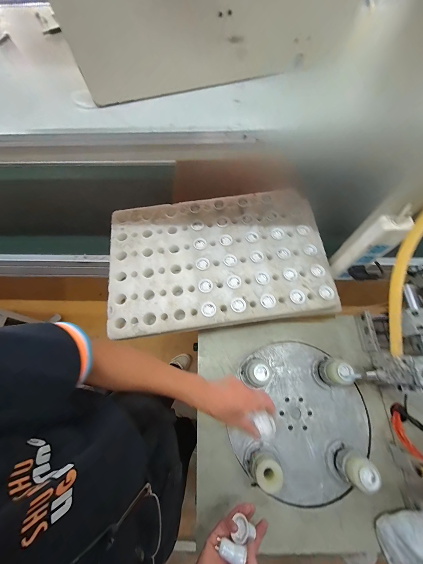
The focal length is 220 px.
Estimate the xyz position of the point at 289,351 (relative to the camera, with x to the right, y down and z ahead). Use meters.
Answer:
(0.216, 0.192, 0.610)

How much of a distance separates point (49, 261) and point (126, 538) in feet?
2.383

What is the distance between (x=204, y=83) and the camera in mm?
343

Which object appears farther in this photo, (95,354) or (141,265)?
(141,265)

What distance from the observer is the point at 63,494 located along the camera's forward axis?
6.77 inches

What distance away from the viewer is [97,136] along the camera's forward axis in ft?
1.064

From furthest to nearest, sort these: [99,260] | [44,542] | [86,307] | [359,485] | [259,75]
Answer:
[86,307], [99,260], [359,485], [259,75], [44,542]

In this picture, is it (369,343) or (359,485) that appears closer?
(359,485)

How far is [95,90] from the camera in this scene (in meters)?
0.322

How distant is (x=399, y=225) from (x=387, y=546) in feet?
2.083

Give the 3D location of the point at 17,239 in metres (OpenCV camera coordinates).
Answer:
(-0.643, -0.140, 0.733)

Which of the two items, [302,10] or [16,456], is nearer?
[16,456]

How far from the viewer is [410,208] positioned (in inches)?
15.28

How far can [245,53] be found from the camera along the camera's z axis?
32.0 cm

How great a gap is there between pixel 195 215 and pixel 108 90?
1.115 ft

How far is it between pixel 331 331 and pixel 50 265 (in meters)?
0.896

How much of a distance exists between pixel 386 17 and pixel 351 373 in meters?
0.779

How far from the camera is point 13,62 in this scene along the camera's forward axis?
16.09 inches

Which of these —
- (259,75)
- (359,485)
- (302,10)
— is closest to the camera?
(302,10)

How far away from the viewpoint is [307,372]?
0.589m

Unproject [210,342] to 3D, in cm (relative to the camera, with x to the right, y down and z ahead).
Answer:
(-0.2, 16.7, 60.7)

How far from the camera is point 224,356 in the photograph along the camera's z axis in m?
0.597

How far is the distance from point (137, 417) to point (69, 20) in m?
0.531
